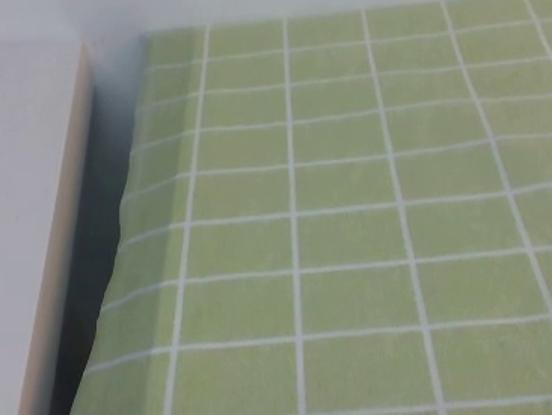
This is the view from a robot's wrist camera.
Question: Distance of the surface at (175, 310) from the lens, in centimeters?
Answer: around 38.5 cm

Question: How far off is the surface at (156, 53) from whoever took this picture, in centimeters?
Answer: around 57.9 cm

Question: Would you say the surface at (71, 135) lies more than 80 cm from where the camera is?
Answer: no

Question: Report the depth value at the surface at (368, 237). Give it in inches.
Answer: around 16.2 in

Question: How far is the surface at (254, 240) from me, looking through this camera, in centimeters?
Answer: around 41.8 cm

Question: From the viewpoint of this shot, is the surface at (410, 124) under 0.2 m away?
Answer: no

